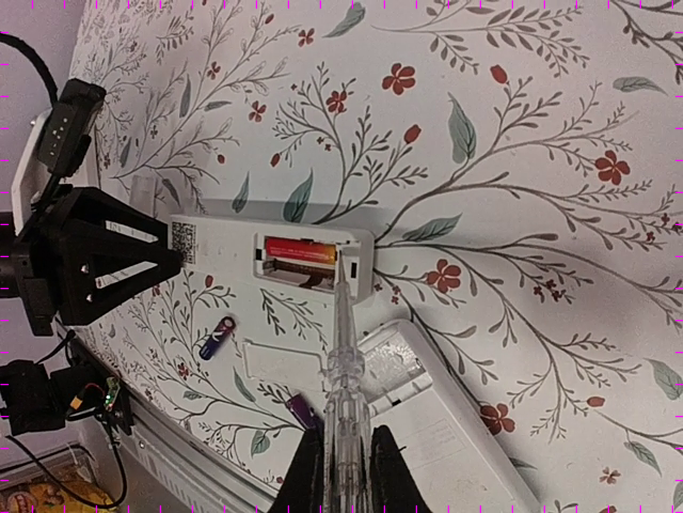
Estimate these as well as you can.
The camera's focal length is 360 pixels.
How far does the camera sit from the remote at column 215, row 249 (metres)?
0.206 meters.
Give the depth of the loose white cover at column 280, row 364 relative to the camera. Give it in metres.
0.216 meters.
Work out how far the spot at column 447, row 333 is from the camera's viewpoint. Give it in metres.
0.160 meters.
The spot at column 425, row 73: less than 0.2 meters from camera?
Yes.
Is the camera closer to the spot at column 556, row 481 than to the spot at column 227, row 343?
Yes.
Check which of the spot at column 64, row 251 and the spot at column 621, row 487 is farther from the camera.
The spot at column 64, row 251.
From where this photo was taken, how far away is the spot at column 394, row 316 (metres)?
0.174 meters.
